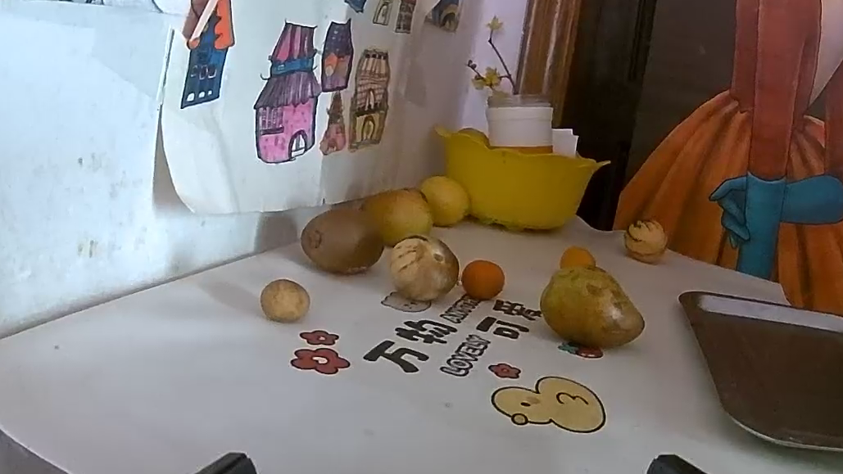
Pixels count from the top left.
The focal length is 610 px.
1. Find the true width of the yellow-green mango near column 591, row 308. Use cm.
6.7 centimeters
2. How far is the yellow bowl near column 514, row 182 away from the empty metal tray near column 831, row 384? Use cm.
40.6 centimeters
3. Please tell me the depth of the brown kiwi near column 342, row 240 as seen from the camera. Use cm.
44.4 centimeters
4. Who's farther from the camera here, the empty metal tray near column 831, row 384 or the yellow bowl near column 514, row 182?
The yellow bowl
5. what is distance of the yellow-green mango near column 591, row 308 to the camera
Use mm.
386 millimeters
